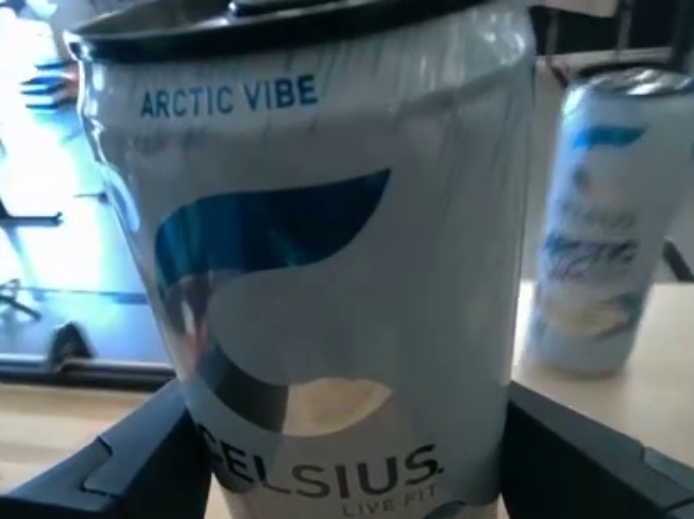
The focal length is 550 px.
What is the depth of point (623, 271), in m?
0.27
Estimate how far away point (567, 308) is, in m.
0.29
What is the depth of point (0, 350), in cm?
211.6
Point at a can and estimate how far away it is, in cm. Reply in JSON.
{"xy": [633, 109], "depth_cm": 23.2}
